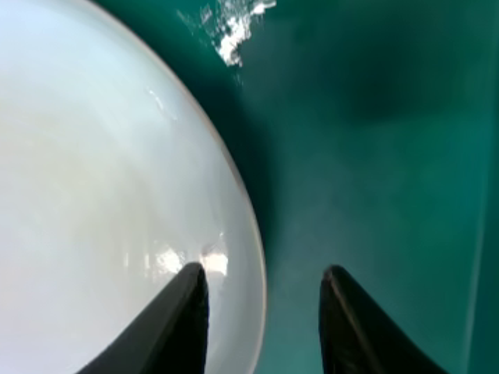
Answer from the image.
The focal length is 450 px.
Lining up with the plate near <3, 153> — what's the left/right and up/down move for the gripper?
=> Left: 8.5 cm, up: 0.1 cm.
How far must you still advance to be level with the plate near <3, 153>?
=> 5.7 cm.
